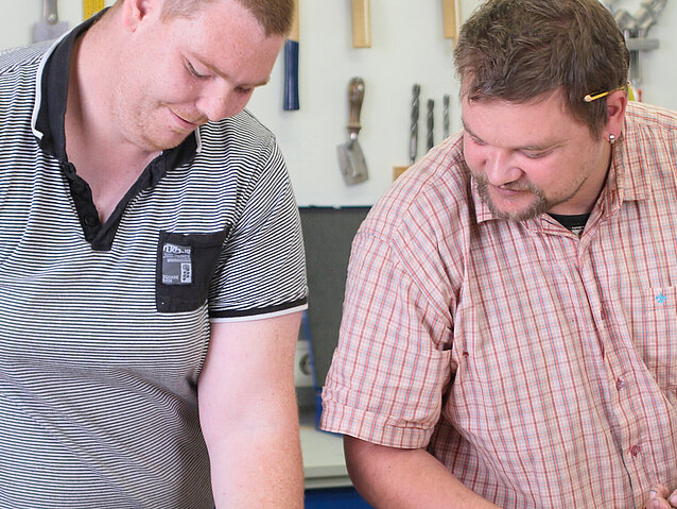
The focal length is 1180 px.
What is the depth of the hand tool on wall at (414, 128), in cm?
283.8
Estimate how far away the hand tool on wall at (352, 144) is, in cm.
277.1
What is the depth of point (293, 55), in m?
2.701
